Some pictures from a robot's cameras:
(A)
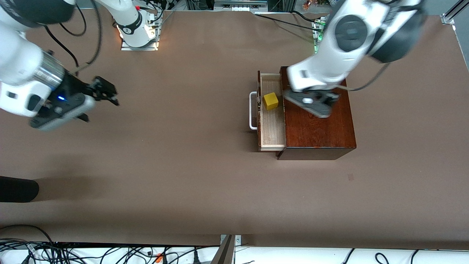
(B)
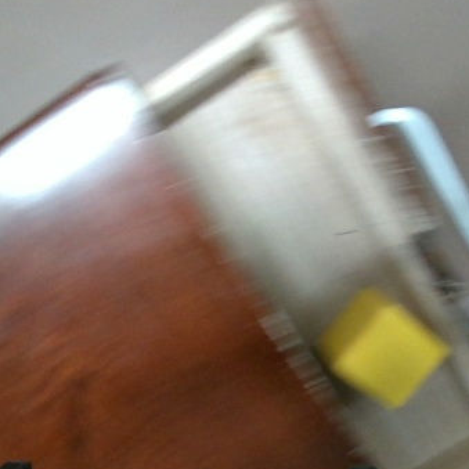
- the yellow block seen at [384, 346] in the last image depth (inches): 12
